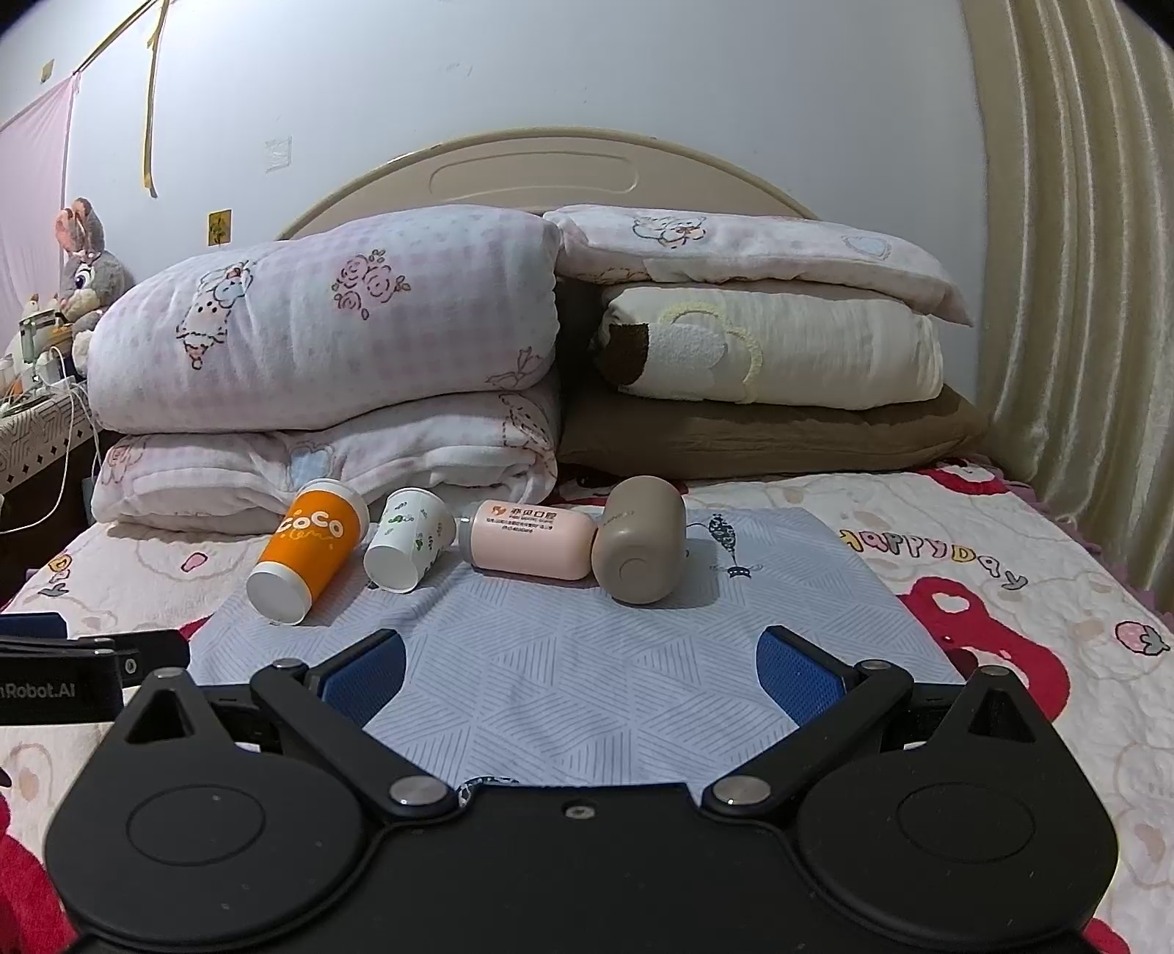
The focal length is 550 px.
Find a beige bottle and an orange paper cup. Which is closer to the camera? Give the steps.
Beige bottle: pixel (637, 555), depth ≈ 41.0 cm
Orange paper cup: pixel (328, 518), depth ≈ 45.9 cm
Comparison: 41.0 < 45.9
Closer to the camera: beige bottle
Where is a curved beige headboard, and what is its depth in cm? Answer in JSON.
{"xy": [536, 170], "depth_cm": 89.7}
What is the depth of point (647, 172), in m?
0.897
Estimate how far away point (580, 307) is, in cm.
69.0
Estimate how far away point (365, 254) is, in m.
0.492
